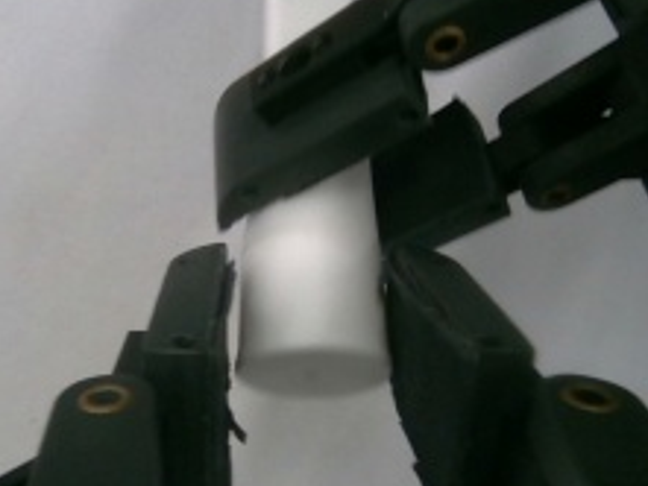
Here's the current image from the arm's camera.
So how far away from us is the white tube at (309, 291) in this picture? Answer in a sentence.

It's roughly 8.4 centimetres from the lens.

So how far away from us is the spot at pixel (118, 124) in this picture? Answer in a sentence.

It's roughly 19.9 centimetres from the lens.

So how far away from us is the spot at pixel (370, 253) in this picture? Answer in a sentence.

It's roughly 9.5 centimetres from the lens.

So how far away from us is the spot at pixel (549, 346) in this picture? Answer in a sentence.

It's roughly 20.0 centimetres from the lens.

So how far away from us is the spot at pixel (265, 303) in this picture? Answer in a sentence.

It's roughly 8.4 centimetres from the lens.

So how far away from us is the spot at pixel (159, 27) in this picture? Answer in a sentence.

It's roughly 21.2 centimetres from the lens.

